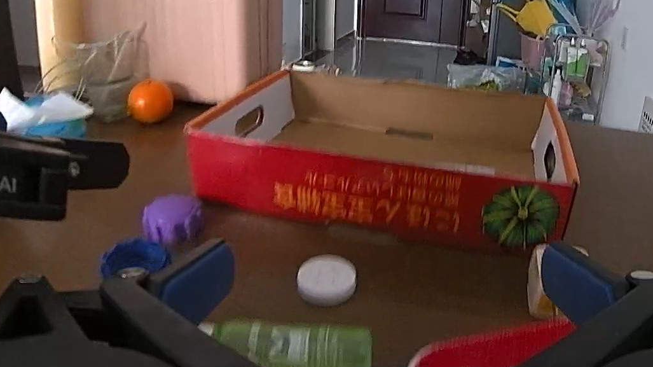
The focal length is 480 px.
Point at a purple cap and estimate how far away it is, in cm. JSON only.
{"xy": [170, 220], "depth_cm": 35.1}
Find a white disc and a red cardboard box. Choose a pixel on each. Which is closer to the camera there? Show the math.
White disc: pixel (325, 280), depth ~ 31.4 cm
Red cardboard box: pixel (456, 137), depth ~ 57.5 cm
Comparison: 31.4 < 57.5
Closer: white disc
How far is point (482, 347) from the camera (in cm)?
23.6
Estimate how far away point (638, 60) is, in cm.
158.9
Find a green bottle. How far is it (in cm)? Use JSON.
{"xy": [287, 350], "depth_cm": 22.7}
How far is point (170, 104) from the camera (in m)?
0.592
